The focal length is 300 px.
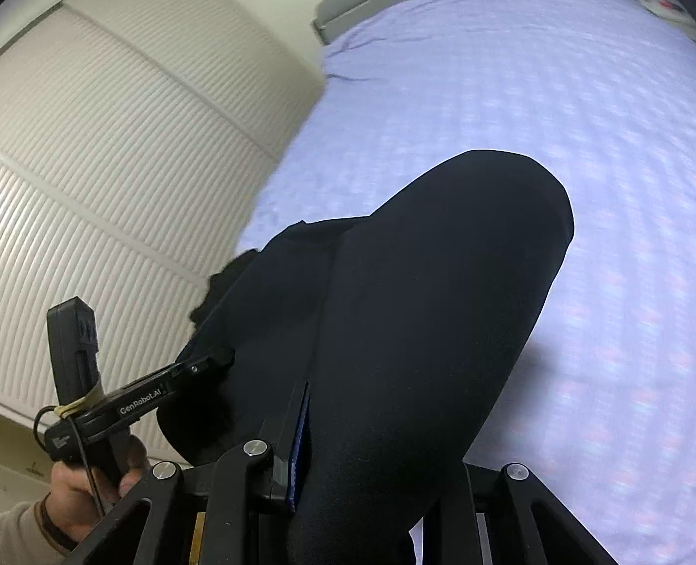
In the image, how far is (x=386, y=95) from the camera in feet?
2.614

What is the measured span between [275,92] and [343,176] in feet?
5.192

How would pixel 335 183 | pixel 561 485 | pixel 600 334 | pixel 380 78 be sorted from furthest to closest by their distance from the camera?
pixel 380 78, pixel 335 183, pixel 600 334, pixel 561 485

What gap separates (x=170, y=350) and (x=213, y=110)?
1.345 m

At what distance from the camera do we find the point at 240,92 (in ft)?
5.140

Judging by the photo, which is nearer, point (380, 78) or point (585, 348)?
point (585, 348)

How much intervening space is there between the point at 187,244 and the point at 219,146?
596 mm

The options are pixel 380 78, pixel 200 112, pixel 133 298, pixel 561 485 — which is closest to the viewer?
pixel 561 485

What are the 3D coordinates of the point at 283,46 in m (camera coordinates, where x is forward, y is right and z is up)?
(1.768, -0.464, 1.812)

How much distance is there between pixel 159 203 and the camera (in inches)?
49.25

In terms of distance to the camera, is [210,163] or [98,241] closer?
[98,241]

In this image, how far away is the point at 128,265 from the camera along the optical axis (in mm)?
1138

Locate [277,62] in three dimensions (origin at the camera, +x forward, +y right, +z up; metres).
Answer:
(1.762, -0.495, 1.620)

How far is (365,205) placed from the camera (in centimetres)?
59.3

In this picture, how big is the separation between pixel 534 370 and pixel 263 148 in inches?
73.24

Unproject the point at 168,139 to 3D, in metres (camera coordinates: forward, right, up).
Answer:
(1.255, -0.917, 0.764)

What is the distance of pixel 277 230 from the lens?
0.773 metres

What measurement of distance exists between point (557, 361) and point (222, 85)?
202.2 cm

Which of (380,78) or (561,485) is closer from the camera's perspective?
(561,485)

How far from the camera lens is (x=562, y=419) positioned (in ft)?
0.777

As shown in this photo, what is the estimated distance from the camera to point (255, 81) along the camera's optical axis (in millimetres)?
1644

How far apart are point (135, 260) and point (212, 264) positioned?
0.418 meters

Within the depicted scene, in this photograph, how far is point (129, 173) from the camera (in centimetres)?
111.5
